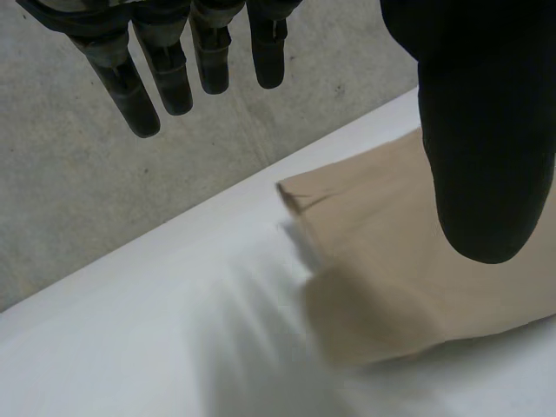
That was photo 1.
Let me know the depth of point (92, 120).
0.56 m
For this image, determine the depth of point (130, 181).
0.60 m
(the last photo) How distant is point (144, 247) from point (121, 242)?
0.07 m
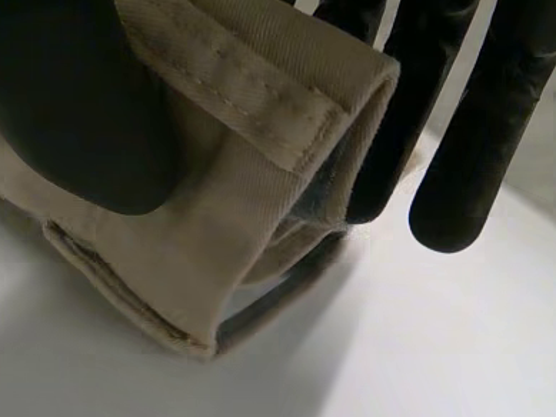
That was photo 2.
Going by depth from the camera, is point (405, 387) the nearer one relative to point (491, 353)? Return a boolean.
true
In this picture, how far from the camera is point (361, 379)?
0.30 m
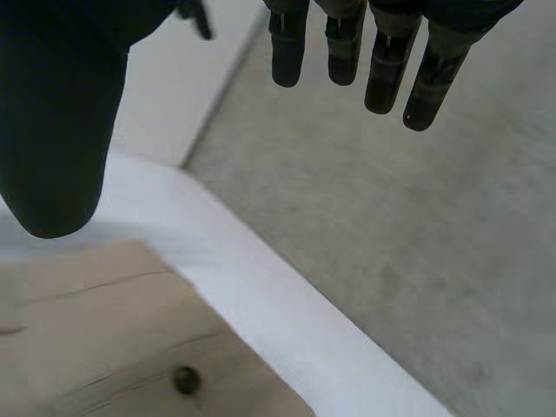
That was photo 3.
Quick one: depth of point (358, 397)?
0.47 m
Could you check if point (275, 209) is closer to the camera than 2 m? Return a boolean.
true
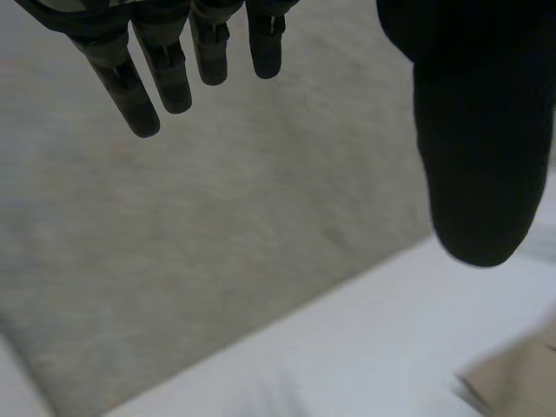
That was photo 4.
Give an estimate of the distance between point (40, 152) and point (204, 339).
0.44 m
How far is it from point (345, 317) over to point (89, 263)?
0.46 m
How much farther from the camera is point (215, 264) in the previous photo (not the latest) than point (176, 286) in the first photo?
0.14 m
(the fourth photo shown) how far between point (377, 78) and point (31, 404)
0.86 m
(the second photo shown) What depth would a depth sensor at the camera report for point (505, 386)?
0.36 m
